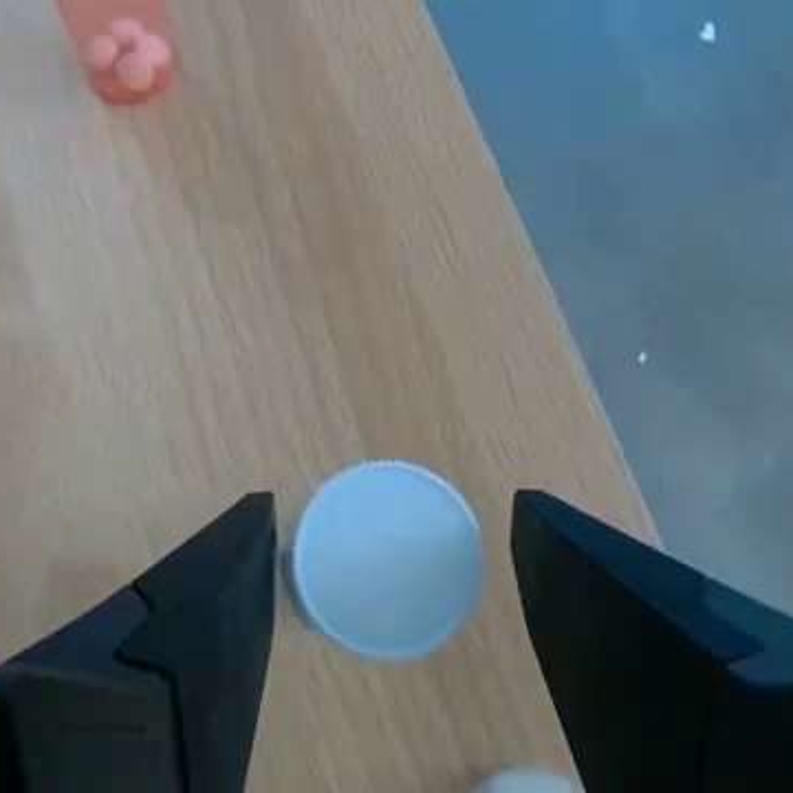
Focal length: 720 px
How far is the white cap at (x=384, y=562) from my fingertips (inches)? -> It measures 0.5 in.
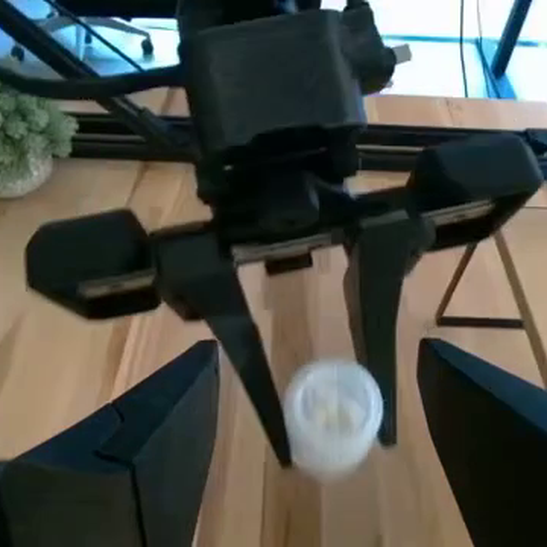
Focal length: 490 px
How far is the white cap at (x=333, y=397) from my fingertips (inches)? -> It measures 2.2 in.
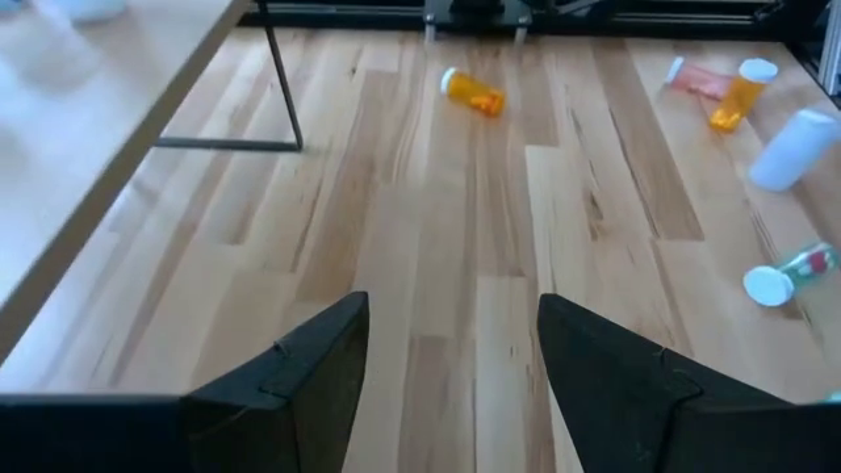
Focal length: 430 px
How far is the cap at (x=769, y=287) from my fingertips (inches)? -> It measures 11.2 in.
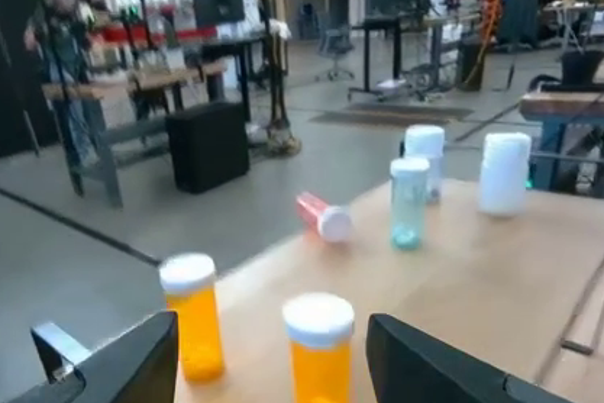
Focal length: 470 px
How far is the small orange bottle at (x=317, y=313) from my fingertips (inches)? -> It measures 2.8 in.
